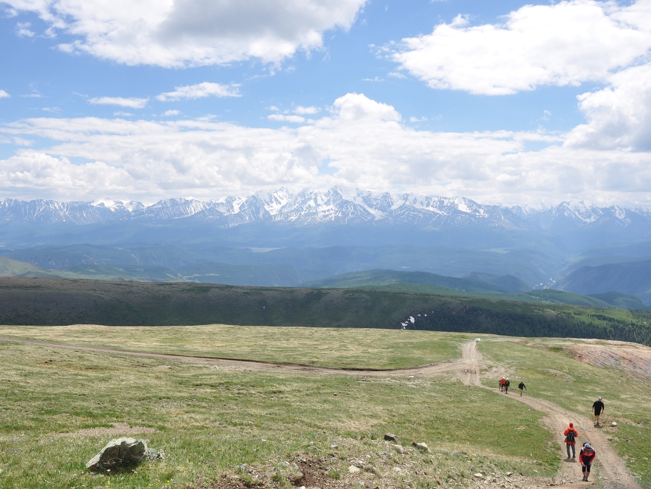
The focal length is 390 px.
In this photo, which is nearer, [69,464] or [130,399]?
[69,464]

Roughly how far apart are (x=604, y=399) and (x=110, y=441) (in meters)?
64.5

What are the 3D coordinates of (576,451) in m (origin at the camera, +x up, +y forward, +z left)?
(-19.65, 36.49, -23.63)

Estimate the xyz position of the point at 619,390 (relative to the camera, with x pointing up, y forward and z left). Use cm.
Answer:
(-2535, 6686, -5079)

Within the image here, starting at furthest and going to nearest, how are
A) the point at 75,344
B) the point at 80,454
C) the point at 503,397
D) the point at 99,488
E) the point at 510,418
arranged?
the point at 75,344 → the point at 503,397 → the point at 510,418 → the point at 80,454 → the point at 99,488

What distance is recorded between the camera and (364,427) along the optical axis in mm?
34950

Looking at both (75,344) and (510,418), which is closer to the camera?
(510,418)

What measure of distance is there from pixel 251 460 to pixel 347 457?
6638 millimetres

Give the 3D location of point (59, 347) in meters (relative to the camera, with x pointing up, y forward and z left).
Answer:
(-16.81, 62.33, 42.94)

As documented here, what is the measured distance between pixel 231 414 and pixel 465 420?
24.7 meters

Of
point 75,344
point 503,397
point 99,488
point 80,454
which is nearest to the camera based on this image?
point 99,488

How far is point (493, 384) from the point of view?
6318 cm

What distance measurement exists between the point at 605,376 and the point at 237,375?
234ft

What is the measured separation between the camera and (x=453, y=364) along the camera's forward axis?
76981 mm

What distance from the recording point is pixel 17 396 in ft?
103

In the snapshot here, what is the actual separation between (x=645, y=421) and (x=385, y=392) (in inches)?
1194

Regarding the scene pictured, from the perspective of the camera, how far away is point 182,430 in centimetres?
2831

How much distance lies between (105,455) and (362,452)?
15846 mm

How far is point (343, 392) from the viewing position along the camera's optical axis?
158 feet

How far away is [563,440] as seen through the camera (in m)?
38.6

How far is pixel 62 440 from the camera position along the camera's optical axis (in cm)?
2262

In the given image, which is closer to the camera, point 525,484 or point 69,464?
point 69,464

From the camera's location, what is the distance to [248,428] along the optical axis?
30089 mm
